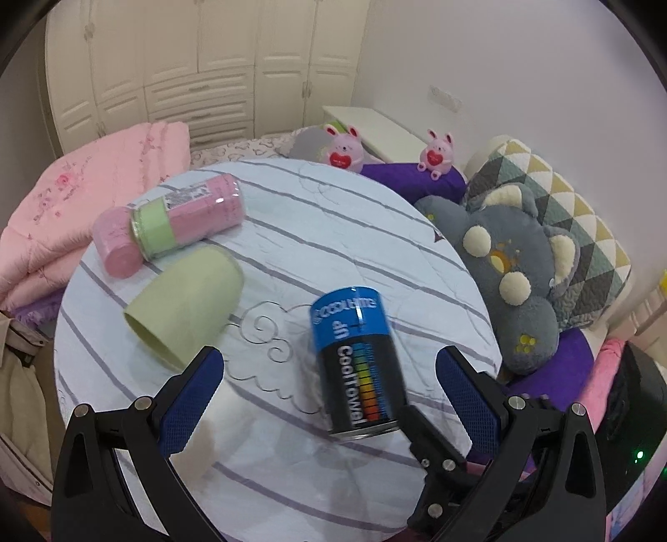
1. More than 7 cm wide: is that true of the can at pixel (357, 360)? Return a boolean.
false
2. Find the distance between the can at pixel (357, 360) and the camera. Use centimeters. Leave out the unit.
16.7
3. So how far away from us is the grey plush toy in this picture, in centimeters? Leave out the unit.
55.8
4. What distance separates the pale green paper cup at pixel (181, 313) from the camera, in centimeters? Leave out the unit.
16.8
